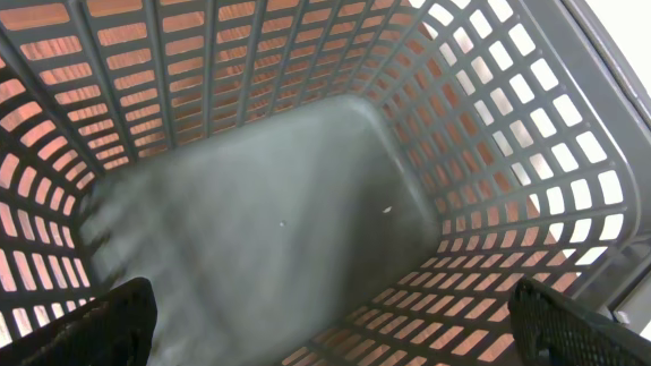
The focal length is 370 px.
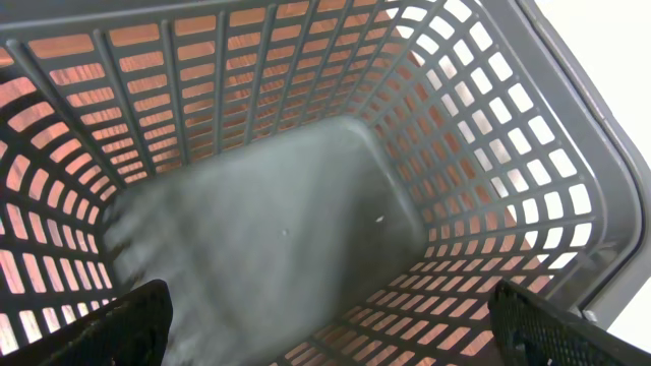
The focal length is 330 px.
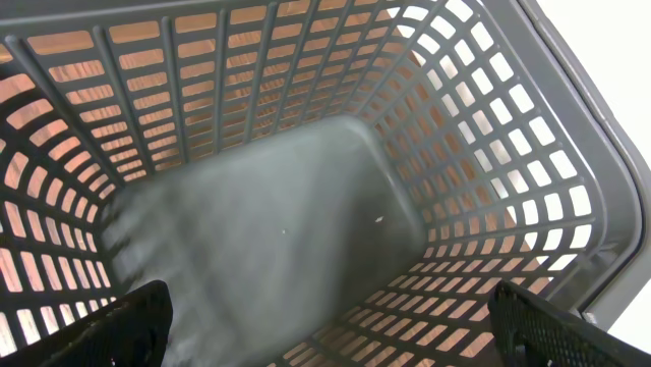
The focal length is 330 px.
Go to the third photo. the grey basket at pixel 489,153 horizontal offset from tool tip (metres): right by 0.173
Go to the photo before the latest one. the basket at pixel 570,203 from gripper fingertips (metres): 0.292
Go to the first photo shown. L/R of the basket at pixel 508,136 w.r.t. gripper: right
